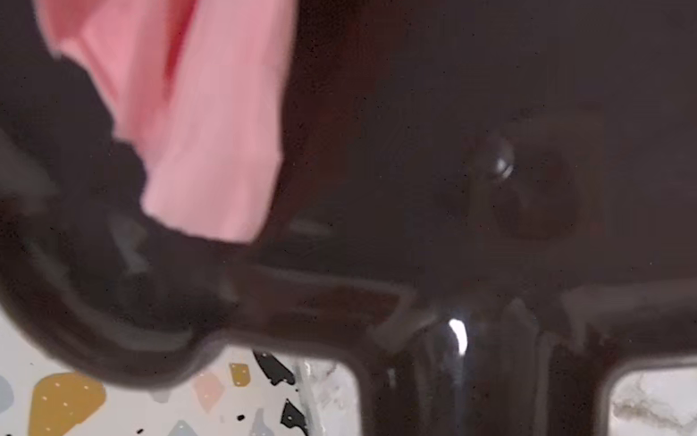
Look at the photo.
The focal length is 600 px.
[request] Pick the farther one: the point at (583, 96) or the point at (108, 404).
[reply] I'd go with the point at (108, 404).
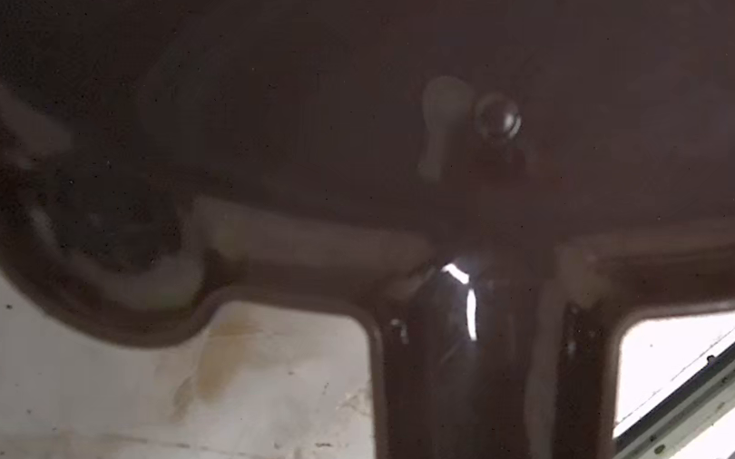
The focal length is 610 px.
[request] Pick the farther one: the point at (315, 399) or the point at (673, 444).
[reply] I'd go with the point at (315, 399).
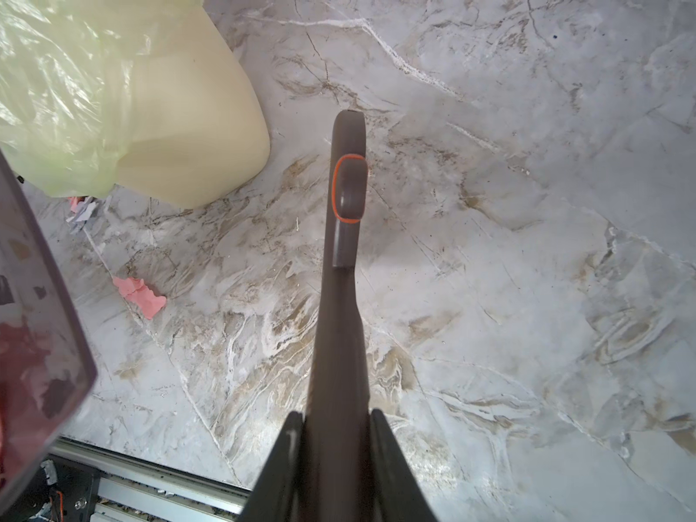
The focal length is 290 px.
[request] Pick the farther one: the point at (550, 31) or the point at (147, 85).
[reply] I'd go with the point at (550, 31).
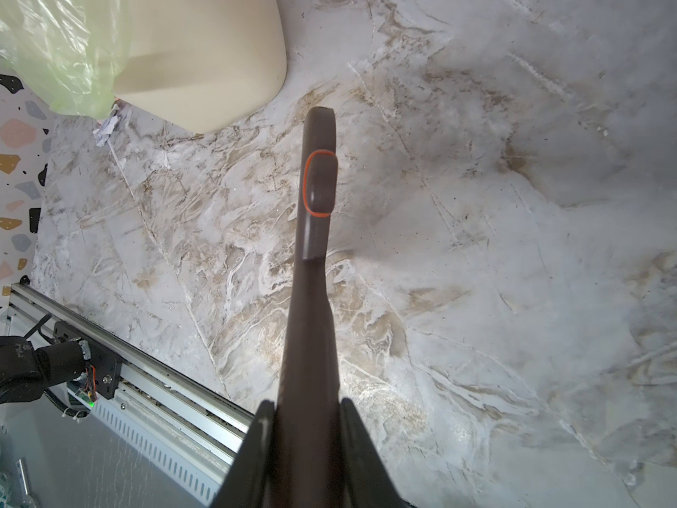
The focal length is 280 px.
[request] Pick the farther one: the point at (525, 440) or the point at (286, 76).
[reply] I'd go with the point at (286, 76).
